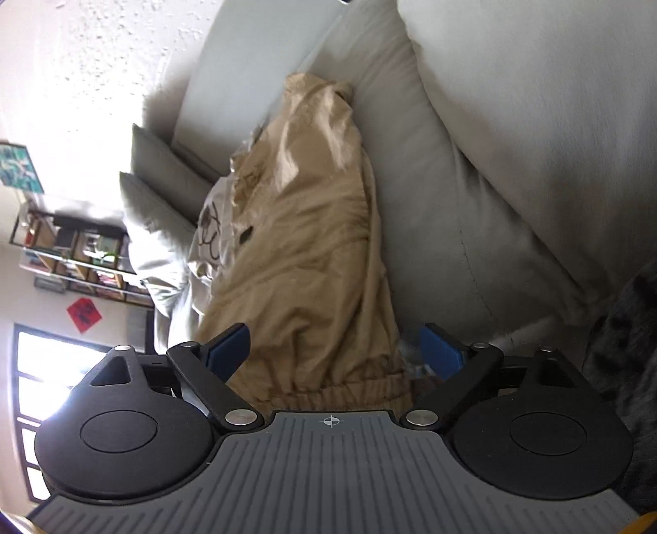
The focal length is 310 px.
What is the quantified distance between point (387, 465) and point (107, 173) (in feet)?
5.306

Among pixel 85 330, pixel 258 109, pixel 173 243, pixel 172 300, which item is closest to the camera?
pixel 258 109

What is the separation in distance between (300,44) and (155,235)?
857mm

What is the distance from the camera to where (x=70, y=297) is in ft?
7.839

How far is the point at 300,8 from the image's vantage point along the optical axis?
1.511ft

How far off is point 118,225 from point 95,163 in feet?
2.215

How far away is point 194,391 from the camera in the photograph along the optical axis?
6.8 cm

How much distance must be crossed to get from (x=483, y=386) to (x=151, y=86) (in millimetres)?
1090

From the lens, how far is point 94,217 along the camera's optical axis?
5.032 ft

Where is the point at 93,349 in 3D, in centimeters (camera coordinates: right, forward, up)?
(-262.4, 249.7, -91.5)

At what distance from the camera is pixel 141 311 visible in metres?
2.603

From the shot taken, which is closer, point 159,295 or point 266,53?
point 266,53

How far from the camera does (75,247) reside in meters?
1.717

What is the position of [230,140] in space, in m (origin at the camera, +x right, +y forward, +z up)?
(-0.319, 0.856, 0.387)

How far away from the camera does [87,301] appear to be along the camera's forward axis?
246.1 centimetres

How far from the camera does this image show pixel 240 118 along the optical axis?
77.3 cm

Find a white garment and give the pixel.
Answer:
(209, 229)

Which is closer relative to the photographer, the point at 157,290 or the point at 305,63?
the point at 305,63

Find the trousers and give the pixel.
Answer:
[308,267]

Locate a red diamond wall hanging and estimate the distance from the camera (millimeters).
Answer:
(83, 315), 2442 millimeters
